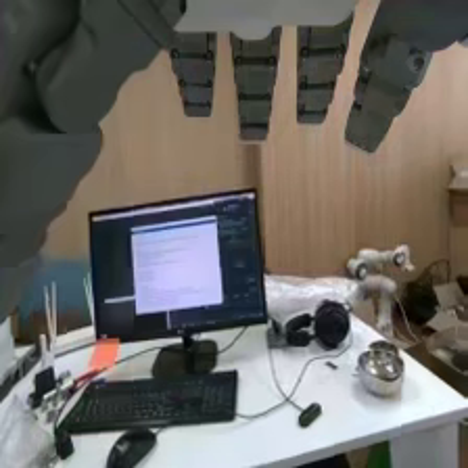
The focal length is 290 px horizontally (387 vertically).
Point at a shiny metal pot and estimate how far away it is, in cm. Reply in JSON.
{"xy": [381, 368], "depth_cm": 71.6}
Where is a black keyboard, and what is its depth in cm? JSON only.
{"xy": [151, 402], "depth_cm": 75.0}
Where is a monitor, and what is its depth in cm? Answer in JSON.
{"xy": [178, 272], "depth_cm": 91.3}
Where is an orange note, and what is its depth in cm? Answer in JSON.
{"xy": [103, 356], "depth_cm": 86.5}
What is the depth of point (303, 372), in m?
0.811
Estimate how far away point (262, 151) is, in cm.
250.1
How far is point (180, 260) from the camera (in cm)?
91.4
